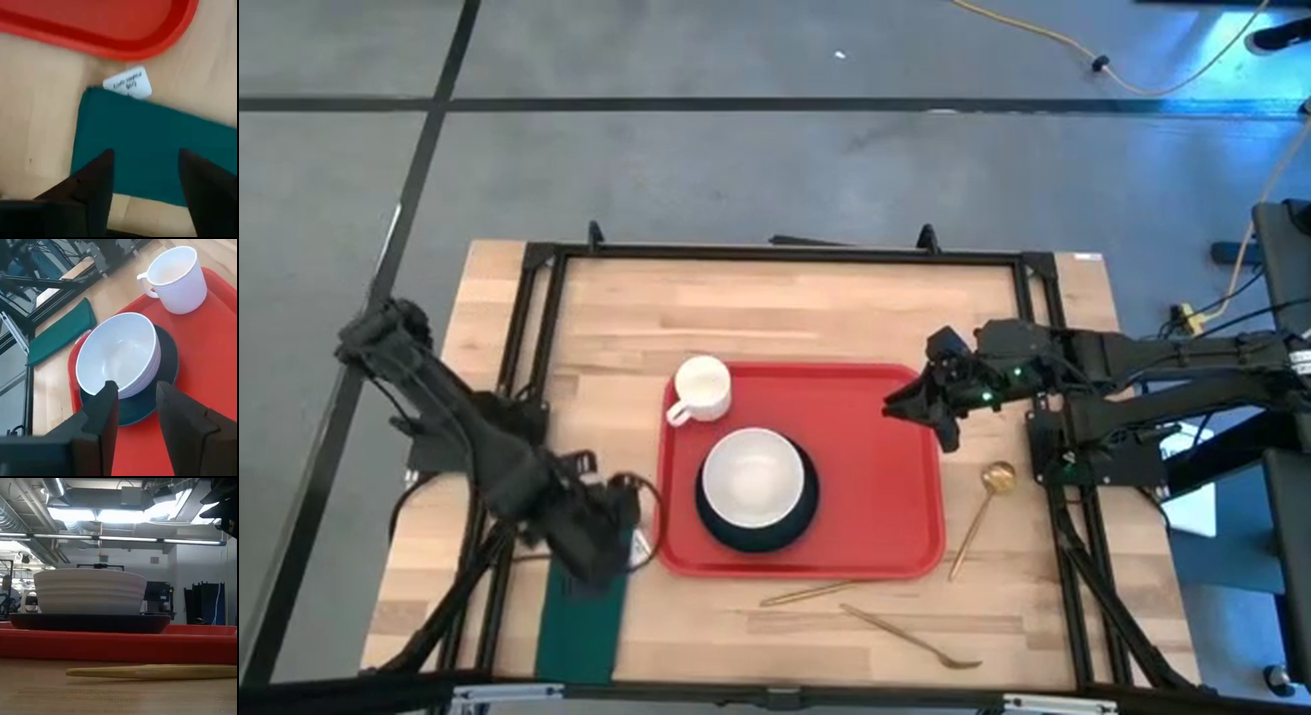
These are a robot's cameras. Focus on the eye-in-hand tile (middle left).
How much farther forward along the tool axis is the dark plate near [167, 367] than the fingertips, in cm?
20.8 centimeters
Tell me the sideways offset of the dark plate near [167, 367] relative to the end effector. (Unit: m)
right: 0.061 meters
